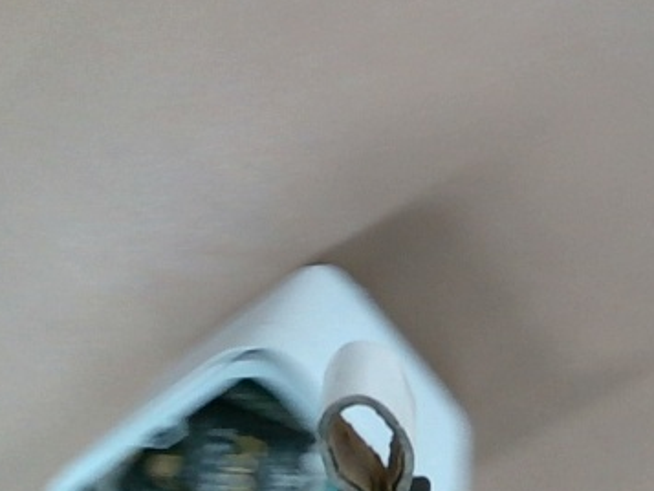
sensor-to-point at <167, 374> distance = 44.9 cm
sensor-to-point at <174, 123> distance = 39.2 cm
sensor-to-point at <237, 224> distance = 40.5 cm
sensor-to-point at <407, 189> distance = 37.4 cm
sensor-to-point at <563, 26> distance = 32.7 cm
